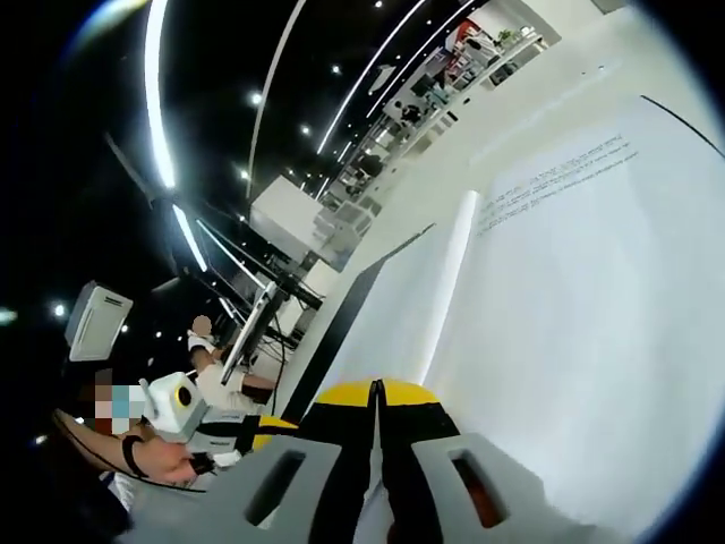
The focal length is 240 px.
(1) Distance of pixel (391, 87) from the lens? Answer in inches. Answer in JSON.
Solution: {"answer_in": 170.2}
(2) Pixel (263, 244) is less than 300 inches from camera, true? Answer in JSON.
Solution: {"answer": true}
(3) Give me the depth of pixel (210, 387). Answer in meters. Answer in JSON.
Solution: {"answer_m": 1.206}
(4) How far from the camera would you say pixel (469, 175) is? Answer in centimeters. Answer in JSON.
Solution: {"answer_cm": 27.7}
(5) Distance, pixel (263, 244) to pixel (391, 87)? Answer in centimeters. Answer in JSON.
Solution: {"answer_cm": 467.6}
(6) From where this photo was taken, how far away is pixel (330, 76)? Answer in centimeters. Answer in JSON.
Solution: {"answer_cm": 313.5}
